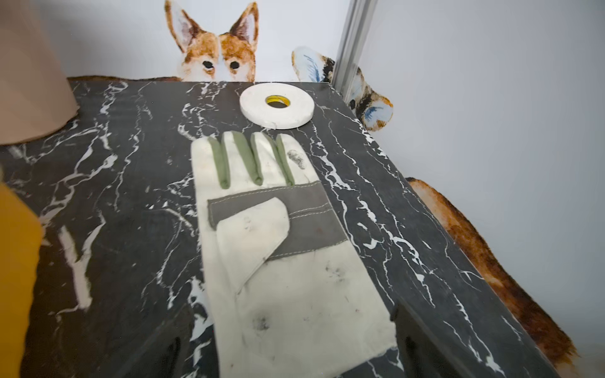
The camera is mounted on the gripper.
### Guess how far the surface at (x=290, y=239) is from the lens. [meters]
0.197 m

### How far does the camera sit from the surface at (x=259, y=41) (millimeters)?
389 mm

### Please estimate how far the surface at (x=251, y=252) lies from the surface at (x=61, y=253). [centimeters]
15.2 cm

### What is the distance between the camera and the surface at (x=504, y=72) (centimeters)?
21.6 cm

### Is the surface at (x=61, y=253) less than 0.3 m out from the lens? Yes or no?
yes

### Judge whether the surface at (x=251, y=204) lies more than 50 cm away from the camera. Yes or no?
no

